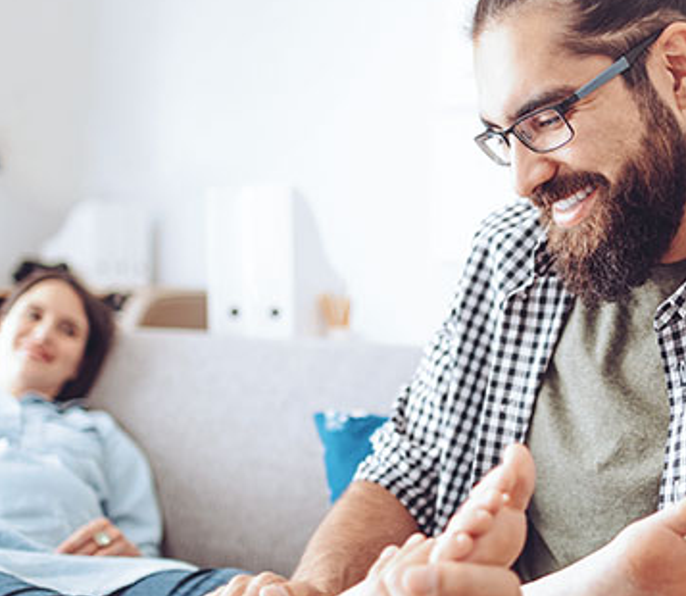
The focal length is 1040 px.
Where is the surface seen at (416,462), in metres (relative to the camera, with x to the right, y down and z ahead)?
(0.09, 0.21, 1.33)

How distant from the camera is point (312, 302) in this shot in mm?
3385

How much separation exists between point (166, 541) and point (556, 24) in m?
1.17

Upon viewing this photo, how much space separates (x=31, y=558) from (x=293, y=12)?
106 inches

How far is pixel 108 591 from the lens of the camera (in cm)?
145

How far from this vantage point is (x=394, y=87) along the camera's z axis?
3.56 metres

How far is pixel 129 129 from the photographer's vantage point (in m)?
4.11

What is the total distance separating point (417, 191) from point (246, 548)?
1936mm

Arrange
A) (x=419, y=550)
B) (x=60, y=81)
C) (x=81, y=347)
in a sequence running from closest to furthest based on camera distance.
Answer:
(x=419, y=550), (x=81, y=347), (x=60, y=81)

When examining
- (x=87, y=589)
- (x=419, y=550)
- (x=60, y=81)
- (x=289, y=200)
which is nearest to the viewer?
(x=419, y=550)

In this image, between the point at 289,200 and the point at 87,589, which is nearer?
the point at 87,589

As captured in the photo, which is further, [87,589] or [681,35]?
[87,589]

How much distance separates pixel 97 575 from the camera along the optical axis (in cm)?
148

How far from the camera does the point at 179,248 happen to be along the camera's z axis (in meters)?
4.00

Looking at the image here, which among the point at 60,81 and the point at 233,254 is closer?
the point at 233,254

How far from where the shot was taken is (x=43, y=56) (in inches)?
158

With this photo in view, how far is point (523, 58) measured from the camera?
1172 mm

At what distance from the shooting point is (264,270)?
3.21 m

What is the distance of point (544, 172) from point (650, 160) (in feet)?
0.37

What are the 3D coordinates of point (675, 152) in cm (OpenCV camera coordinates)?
(36, -16, 118)

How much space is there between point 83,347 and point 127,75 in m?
2.36

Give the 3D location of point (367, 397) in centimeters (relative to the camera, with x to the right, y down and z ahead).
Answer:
(4, 17, 178)

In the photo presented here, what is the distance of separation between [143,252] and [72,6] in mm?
1072
